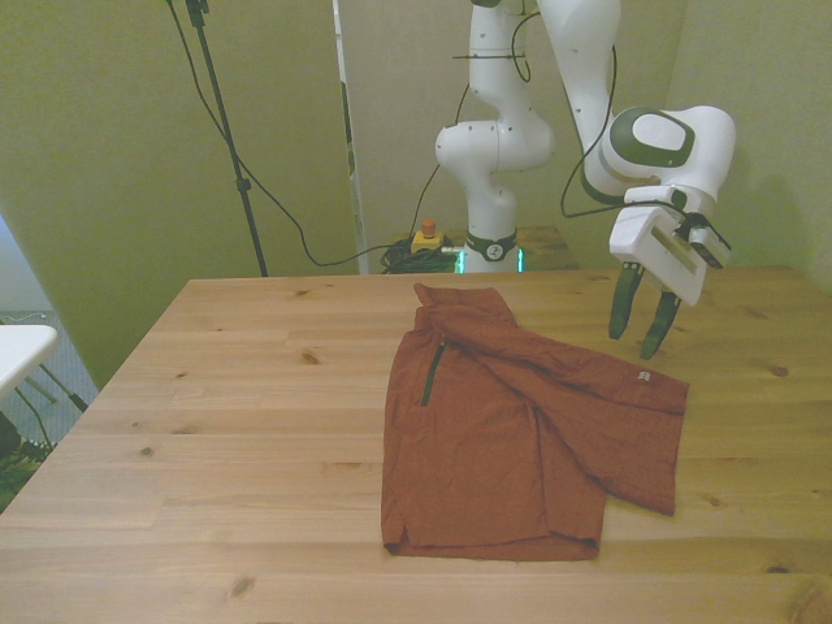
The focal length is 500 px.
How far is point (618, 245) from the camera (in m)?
0.642
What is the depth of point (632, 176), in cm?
70.7
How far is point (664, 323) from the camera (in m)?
0.704
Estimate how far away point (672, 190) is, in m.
0.635
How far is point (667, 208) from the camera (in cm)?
64.2
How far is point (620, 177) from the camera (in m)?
0.722
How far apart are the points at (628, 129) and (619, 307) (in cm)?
23.9
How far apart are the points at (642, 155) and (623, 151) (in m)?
0.025
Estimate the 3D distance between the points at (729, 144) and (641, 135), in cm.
12.2
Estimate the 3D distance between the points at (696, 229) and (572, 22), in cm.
34.1
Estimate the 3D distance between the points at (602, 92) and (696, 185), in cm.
23.7
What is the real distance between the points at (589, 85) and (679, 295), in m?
0.358
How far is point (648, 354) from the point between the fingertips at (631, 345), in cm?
4.1
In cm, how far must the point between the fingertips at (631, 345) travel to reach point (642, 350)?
4.1
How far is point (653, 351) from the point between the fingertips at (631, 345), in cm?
4.2
